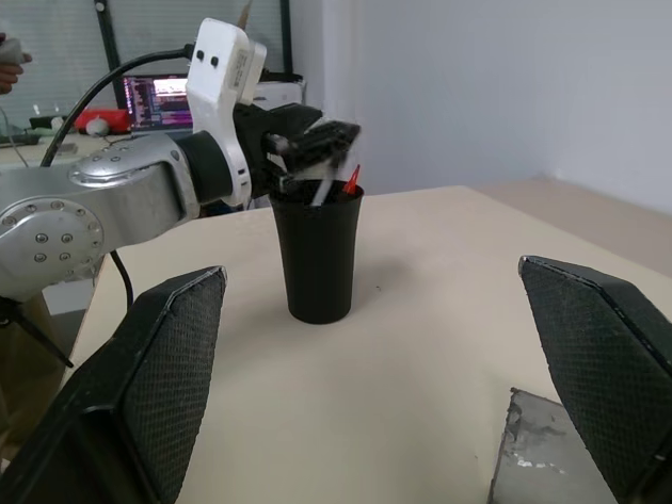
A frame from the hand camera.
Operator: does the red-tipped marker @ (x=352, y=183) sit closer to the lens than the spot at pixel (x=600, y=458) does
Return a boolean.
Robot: False
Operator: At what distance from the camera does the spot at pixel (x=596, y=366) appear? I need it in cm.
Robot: Depth: 7.3 centimetres.
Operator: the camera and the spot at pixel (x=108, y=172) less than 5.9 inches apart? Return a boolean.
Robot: False
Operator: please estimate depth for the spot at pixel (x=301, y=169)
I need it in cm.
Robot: It's 30.0 centimetres away.
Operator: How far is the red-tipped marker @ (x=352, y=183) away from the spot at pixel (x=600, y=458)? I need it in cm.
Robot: Looks like 29.7 centimetres.
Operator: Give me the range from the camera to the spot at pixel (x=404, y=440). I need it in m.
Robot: It's about 0.256 metres away.
